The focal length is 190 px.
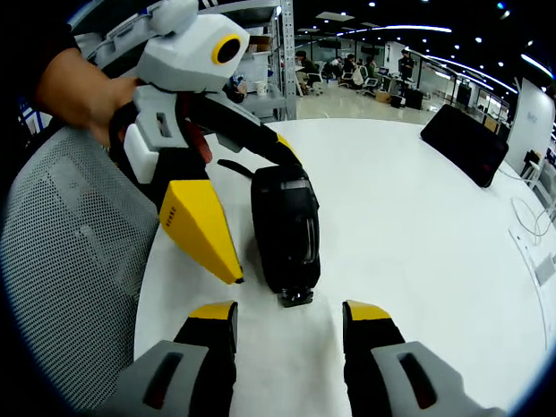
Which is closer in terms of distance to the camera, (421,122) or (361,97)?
(421,122)

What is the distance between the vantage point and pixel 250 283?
16.3 cm

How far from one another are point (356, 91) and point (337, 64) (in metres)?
0.951

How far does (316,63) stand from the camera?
3.542m

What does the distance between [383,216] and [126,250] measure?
0.325m

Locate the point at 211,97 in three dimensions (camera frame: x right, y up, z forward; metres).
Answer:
(-0.058, 0.096, 0.138)

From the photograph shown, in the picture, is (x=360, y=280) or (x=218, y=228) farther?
(x=360, y=280)

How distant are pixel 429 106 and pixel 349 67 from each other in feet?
7.556

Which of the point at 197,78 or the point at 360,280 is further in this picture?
the point at 360,280

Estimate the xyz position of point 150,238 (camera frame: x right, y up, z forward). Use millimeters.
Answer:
(-179, -40, 222)

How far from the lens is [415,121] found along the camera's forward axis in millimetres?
2529

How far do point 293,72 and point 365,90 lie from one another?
404.5 centimetres

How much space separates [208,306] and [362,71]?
5.259 m

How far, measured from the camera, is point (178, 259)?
18.6cm

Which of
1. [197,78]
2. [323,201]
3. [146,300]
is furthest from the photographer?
[323,201]

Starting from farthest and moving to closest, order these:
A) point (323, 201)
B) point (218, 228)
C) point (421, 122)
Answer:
point (421, 122) > point (323, 201) > point (218, 228)

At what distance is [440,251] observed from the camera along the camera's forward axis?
0.157 meters

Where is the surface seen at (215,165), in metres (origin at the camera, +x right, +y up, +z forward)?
(-0.111, 0.075, 0.318)

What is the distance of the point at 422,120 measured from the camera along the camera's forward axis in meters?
2.612

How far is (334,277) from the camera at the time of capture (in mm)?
159

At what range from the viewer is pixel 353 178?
0.852ft

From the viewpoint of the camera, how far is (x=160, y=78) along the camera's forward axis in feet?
0.270

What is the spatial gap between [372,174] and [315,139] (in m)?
0.145
